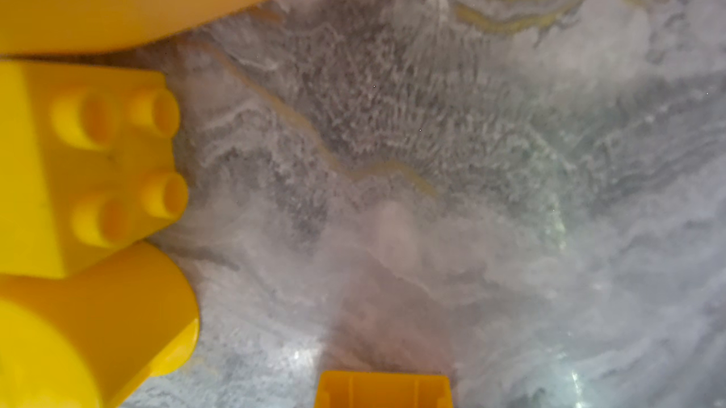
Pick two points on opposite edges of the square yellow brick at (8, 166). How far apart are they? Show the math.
Real size ≈ 3.3 cm
Edges: (5, 273), (11, 61)
Apparent size = sqrt((11 - 5)^2 + (273 - 61)^2) = 212 px
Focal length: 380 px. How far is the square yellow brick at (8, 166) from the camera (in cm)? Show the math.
Depth = focal length * real size / apparent size = 380 * 3.3 / 212 = 5.9 cm
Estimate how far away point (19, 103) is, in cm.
5.6
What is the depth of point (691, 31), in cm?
6.9
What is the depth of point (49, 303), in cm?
6.9
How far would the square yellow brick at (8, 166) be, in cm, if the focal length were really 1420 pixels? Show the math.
Depth = focal length * real size / apparent size = 1420 * 3.3 / 212 = 22.1 cm
